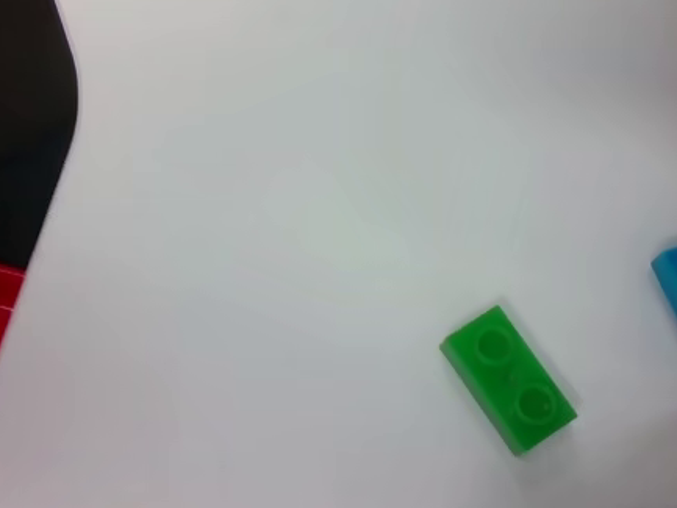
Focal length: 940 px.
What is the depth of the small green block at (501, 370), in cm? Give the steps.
Real size: about 3.2 cm
Endpoints: (468, 324), (547, 436)
Size in pixels = sqrt((547 - 468)^2 + (436 - 324)^2) = 137 px
Depth = focal length * real size / size in pixels = 940 * 3.2 / 137 = 22.0 cm
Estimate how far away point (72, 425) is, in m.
0.223
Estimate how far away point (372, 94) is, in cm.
25.7
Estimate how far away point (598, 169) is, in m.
0.254
